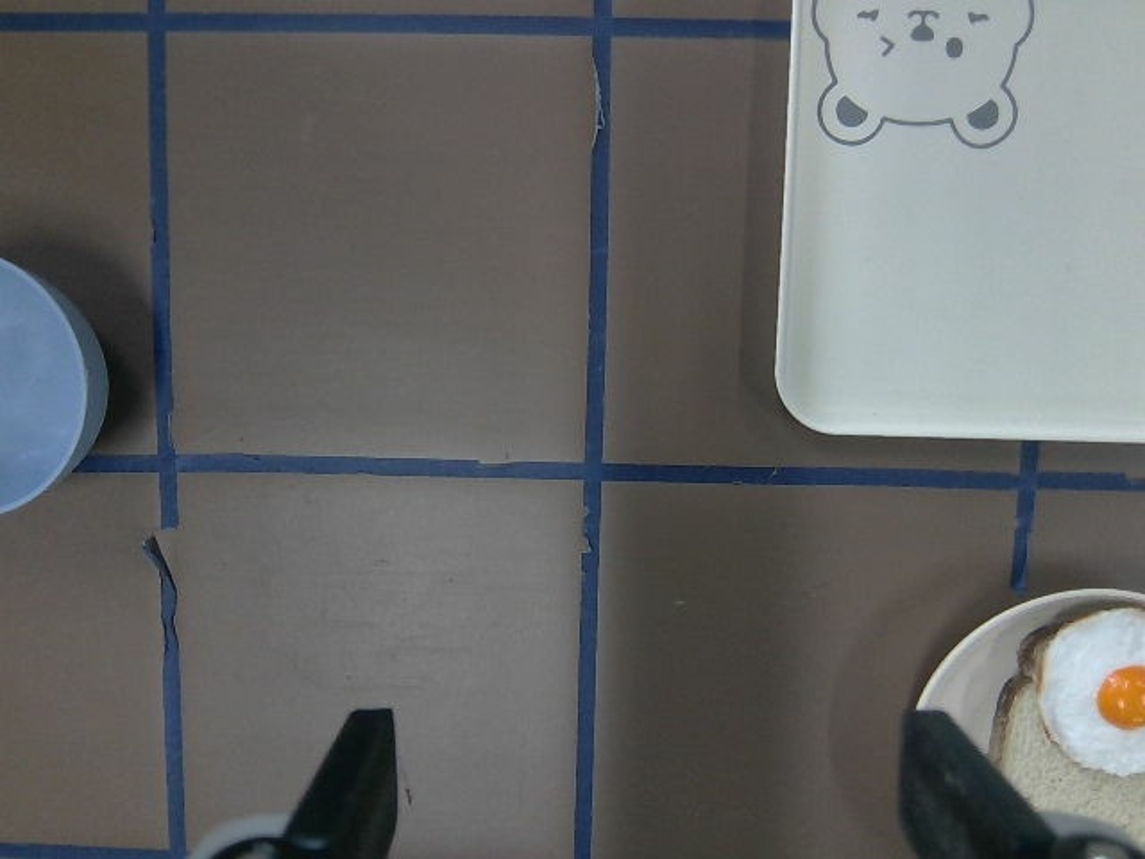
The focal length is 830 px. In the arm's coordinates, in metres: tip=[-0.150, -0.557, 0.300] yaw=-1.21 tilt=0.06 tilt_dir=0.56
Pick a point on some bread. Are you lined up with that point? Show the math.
Bread: at (1034, 765)
Spot straight below the gripper: (611, 506)
Offset right in the picture ≈ 0.234 m
Offset up in the picture ≈ -0.147 m
Picture right, in the arm's axes = (cos(yaw), sin(yaw)) = (cos(-1.21), sin(-1.21)) = (0.353, -0.936)
Picture up, in the arm's axes = (-sin(yaw), cos(yaw)) = (0.936, 0.353)
Move = offset right × picture right + offset up × picture up = 0.234 × (0.353, -0.936) + (-0.147) × (0.936, 0.353) = (-0.055, -0.271) m
Goal = tip + move = (-0.150, -0.557) + (-0.055, -0.271) = (-0.205, -0.828) m
Distance to move = √((-0.055)² + (-0.271)²) = 0.277 m
Lined up (within 0.02 m)? 0.277 ≥ 0.02, so no
